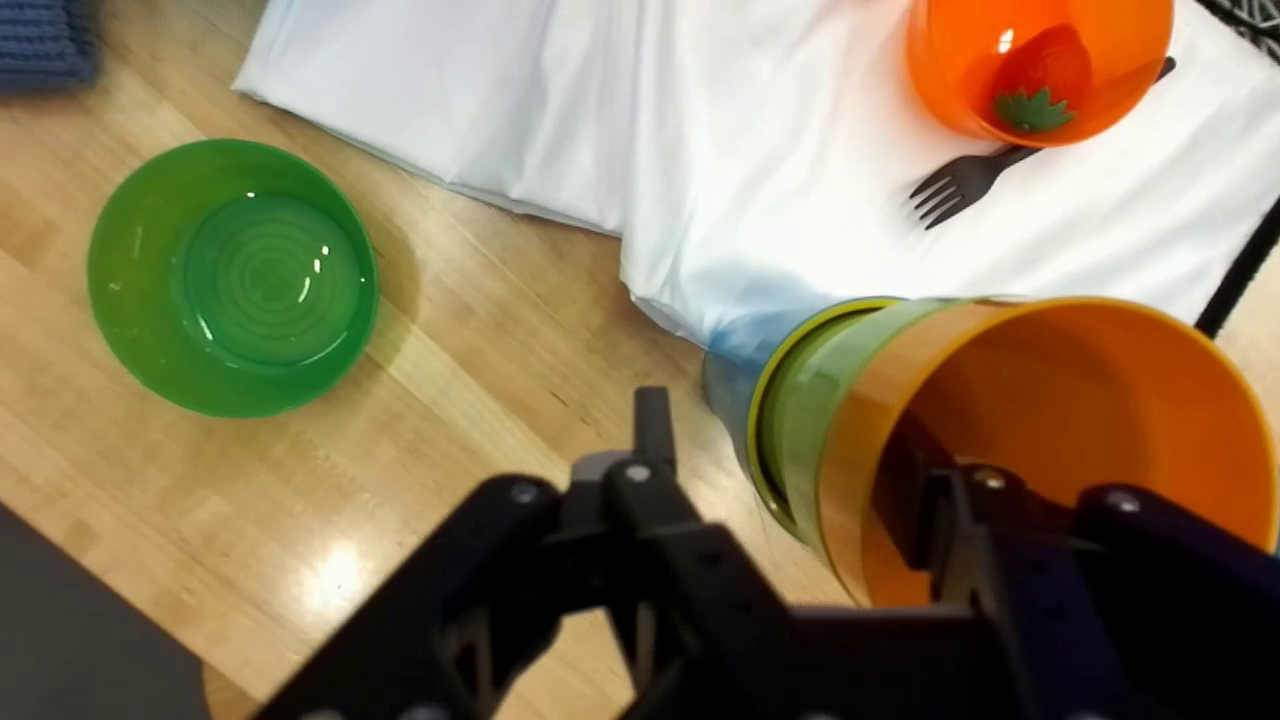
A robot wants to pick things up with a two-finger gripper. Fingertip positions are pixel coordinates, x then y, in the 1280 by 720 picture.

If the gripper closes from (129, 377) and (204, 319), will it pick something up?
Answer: Yes

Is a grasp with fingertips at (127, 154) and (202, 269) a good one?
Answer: Yes

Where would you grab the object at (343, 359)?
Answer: [[246, 125], [253, 202]]

